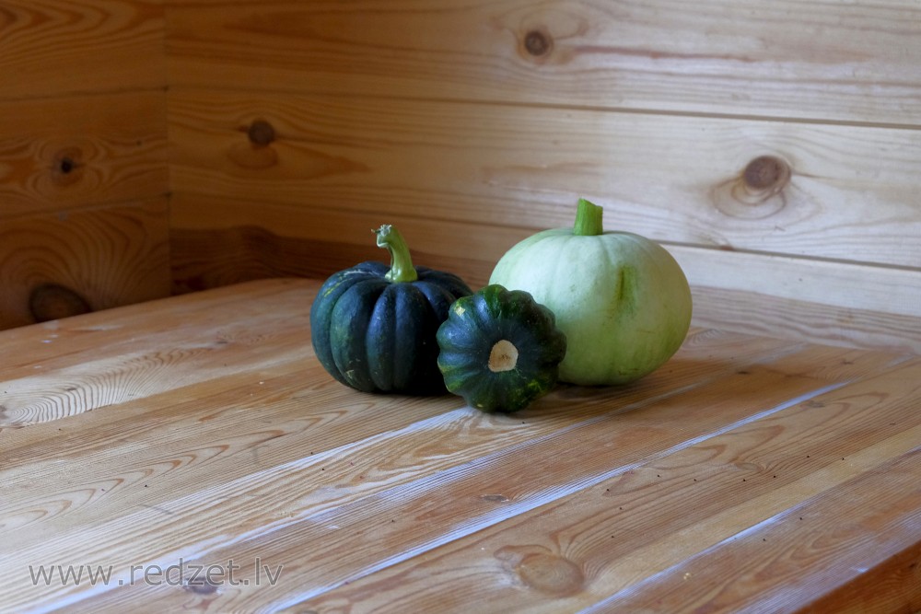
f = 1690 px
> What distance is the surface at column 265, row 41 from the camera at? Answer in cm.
About 202.9 centimeters.
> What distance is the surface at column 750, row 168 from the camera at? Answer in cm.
About 175.5 centimeters.
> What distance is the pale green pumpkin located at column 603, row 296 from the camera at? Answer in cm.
About 146.2 centimeters.
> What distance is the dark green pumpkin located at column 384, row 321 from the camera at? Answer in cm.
About 144.6 centimeters.
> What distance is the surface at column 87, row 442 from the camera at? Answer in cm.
About 137.1 centimeters.
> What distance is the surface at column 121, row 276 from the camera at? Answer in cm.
About 209.2 centimeters.
